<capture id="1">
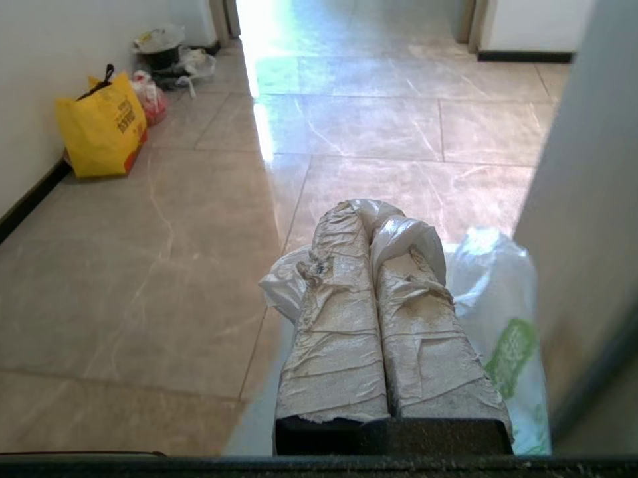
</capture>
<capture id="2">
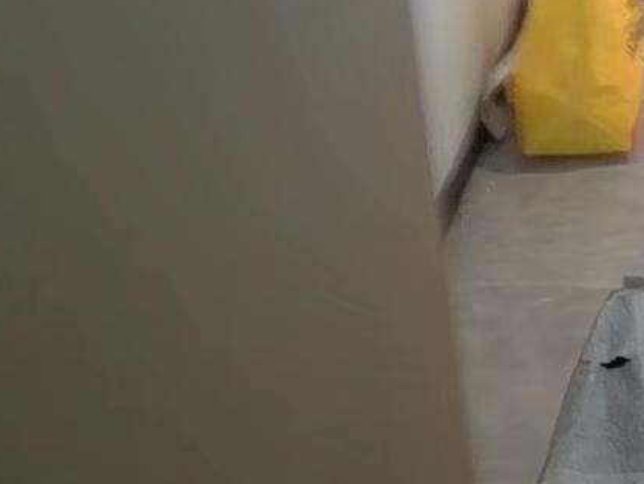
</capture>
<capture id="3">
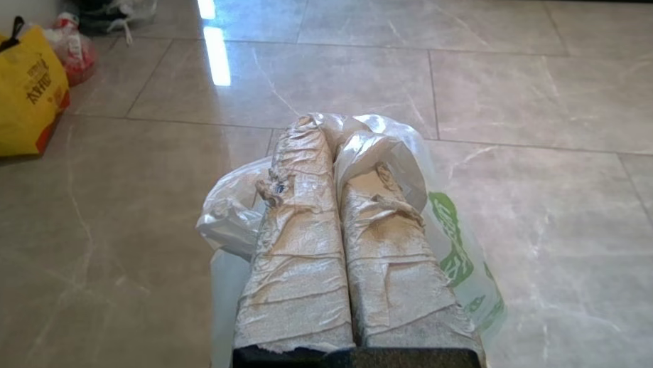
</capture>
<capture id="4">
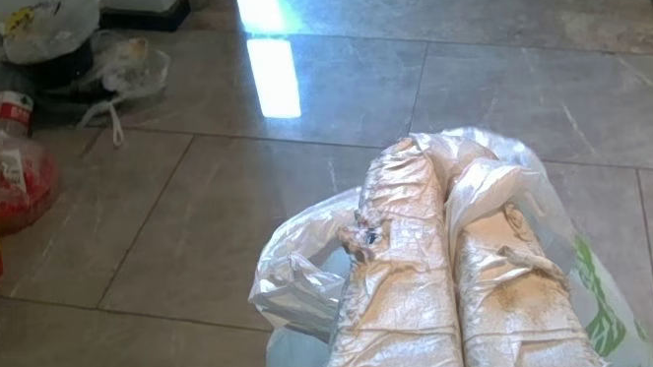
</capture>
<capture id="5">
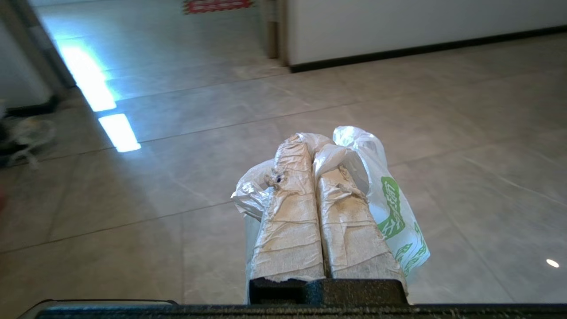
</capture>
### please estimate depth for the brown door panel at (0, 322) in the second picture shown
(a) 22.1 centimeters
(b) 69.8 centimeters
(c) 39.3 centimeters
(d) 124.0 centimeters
(a) 22.1 centimeters

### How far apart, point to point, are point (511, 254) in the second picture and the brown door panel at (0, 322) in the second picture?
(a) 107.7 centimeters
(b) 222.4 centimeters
(a) 107.7 centimeters

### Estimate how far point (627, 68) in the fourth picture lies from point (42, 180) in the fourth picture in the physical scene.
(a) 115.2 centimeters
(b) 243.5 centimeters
(a) 115.2 centimeters

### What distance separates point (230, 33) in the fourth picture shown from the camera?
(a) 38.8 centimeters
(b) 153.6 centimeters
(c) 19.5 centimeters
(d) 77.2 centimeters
(b) 153.6 centimeters

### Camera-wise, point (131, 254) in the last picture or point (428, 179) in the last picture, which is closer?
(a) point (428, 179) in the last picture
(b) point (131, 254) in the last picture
(b) point (131, 254) in the last picture

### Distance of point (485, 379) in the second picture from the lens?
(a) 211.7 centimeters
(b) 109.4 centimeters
(b) 109.4 centimeters

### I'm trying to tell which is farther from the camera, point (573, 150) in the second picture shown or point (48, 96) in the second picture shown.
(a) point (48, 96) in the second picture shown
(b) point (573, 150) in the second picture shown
(b) point (573, 150) in the second picture shown

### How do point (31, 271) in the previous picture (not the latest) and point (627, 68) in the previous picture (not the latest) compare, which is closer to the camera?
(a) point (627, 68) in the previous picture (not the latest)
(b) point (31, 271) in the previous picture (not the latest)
(b) point (31, 271) in the previous picture (not the latest)

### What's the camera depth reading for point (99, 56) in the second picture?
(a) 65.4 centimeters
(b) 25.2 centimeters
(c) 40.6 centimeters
(b) 25.2 centimeters

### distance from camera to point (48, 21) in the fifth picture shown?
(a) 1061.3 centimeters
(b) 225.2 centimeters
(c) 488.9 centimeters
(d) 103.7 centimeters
(b) 225.2 centimeters

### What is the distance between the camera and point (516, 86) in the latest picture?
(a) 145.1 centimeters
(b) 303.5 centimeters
(a) 145.1 centimeters

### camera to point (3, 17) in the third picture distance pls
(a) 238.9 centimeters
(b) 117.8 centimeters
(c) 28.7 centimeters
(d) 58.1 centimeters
(b) 117.8 centimeters

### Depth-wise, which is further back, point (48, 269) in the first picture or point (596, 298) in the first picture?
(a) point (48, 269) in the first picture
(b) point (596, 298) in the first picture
(a) point (48, 269) in the first picture

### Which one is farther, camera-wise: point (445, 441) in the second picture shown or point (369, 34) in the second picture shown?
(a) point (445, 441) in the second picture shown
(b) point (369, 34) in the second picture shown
(a) point (445, 441) in the second picture shown

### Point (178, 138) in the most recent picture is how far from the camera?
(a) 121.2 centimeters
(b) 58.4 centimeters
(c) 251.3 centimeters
(a) 121.2 centimeters

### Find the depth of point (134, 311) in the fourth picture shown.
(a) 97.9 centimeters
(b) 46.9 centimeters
(a) 97.9 centimeters

